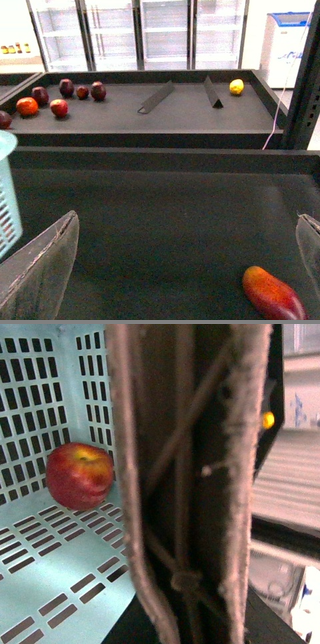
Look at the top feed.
Q1. How much left-right adjustment before the fingers are lined up with the elongated orange-red fruit at (273, 293)? Use inches.
A1. right by 6.7

Q2. How far forward, along the gripper's axis, is the elongated orange-red fruit at (273, 293) from the tips of the jaws? Use inches. Digits only.
A2. 7.7

